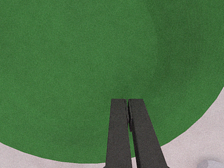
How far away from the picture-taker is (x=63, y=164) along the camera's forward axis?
0.551 feet

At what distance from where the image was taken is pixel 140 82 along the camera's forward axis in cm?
11.0

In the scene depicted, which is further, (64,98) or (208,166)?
(208,166)

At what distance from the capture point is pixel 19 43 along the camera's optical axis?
0.319 feet

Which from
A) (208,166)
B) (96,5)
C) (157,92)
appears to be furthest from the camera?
(208,166)

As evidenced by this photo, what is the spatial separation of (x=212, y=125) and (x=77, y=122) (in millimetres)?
111

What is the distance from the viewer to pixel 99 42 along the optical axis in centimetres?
9.6

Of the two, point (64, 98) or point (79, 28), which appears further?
point (64, 98)

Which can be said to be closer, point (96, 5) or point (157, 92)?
point (96, 5)

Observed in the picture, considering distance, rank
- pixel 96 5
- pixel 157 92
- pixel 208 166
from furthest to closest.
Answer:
pixel 208 166, pixel 157 92, pixel 96 5

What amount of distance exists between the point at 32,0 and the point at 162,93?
0.306ft

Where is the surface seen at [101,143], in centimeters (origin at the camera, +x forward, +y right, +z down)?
(13.3, -0.9, 4.9)

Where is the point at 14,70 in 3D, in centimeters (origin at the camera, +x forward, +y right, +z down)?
(10.7, -6.4, -0.9)

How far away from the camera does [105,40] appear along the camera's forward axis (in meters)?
0.095

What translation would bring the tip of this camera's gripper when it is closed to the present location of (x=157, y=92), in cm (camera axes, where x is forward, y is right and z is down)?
(0.4, 2.1, -0.8)

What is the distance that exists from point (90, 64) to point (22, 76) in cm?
4.7

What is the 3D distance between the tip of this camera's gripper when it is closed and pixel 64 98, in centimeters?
4.6

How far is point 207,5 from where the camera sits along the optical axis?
0.252 ft

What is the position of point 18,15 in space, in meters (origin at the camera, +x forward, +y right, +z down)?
(0.089, -0.051, -0.037)

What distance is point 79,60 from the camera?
0.102m

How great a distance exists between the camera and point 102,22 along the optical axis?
0.090 metres

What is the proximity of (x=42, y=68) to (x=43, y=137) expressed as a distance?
0.059 metres

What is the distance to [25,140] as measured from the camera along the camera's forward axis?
0.426 feet

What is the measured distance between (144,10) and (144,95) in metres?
0.055

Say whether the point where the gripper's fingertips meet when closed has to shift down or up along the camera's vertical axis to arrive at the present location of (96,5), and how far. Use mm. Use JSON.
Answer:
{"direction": "up", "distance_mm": 55}

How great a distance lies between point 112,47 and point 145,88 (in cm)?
3.7

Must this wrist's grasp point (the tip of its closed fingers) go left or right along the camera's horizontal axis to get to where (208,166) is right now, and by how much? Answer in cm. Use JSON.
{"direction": "right", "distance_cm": 8.0}
